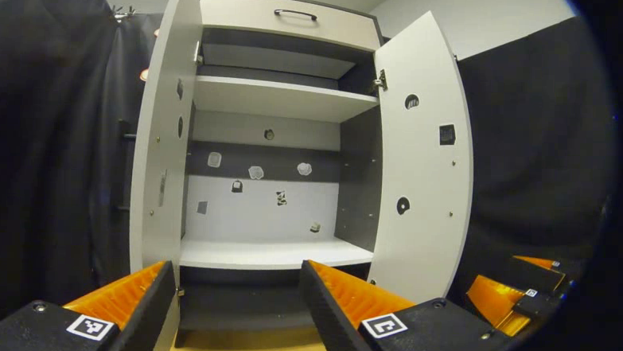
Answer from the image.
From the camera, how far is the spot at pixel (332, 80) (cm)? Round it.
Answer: The camera is 84 cm from the spot at pixel (332, 80).
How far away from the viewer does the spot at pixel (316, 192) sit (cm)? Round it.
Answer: The spot at pixel (316, 192) sits about 85 cm away.
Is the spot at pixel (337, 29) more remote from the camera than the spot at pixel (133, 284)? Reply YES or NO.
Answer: YES.
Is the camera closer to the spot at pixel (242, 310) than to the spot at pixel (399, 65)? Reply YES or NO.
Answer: NO.
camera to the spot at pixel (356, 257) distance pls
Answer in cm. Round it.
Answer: The depth is 61 cm.
